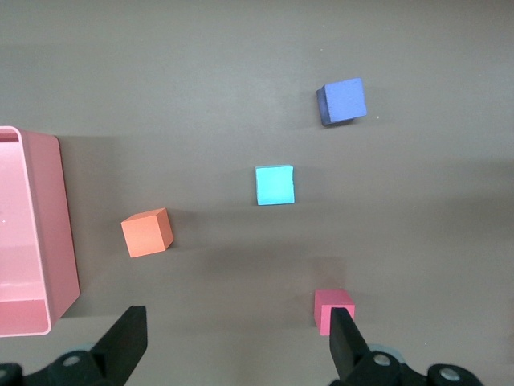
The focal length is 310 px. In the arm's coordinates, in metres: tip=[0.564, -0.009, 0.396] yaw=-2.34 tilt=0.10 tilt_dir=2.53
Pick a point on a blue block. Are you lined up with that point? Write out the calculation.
Blue block: pixel (275, 186)
Spot straight below the gripper: (250, 189)
Gap right in the picture ≈ 0.042 m
Gap up in the picture ≈ 0.013 m
Picture right, in the arm's axes = (cos(yaw), sin(yaw)) = (cos(-2.34), sin(-2.34)) = (-0.696, -0.718)
Picture up, in the arm's axes = (-sin(yaw), cos(yaw)) = (0.718, -0.696)
Move = gap right * picture right + gap up * picture up = 0.042 * (-0.696, -0.718) + 0.013 * (0.718, -0.696) = (-0.020, -0.039) m
New position = tip + move = (0.564, -0.009) + (-0.020, -0.039) = (0.544, -0.048) m
Distance to move = sqrt((-0.020)^2 + (-0.039)^2) = 0.044 m
Lined up (within 0.02 m)? 0.044 >= 0.02, so no
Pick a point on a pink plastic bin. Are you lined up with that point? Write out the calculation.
Pink plastic bin: pixel (43, 285)
Spot straight below the gripper: (250, 189)
Gap right in the picture ≈ -0.315 m
Gap up in the picture ≈ -0.124 m
Picture right, in the arm's axes = (cos(yaw), sin(yaw)) = (cos(-2.34), sin(-2.34)) = (-0.696, -0.718)
Picture up, in the arm's axes = (-sin(yaw), cos(yaw)) = (0.718, -0.696)
Move = gap right * picture right + gap up * picture up = -0.315 * (-0.696, -0.718) + (-0.124) * (0.718, -0.696) = (0.130, 0.312) m
New position = tip + move = (0.564, -0.009) + (0.130, 0.312) = (0.694, 0.303) m
Distance to move = sqrt(0.130^2 + 0.312^2) = 0.338 m
Lined up (within 0.02 m)? 0.338 >= 0.02, so no
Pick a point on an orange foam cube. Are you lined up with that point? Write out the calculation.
Orange foam cube: pixel (147, 229)
Spot straight below the gripper: (250, 189)
Gap right in the picture ≈ -0.167 m
Gap up in the picture ≈ -0.052 m
Picture right, in the arm's axes = (cos(yaw), sin(yaw)) = (cos(-2.34), sin(-2.34)) = (-0.696, -0.718)
Picture up, in the arm's axes = (-sin(yaw), cos(yaw)) = (0.718, -0.696)
Move = gap right * picture right + gap up * picture up = -0.167 * (-0.696, -0.718) + (-0.052) * (0.718, -0.696) = (0.079, 0.156) m
New position = tip + move = (0.564, -0.009) + (0.079, 0.156) = (0.643, 0.147) m
Distance to move = sqrt(0.079^2 + 0.156^2) = 0.175 m
Lined up (within 0.02 m)? 0.175 >= 0.02, so no
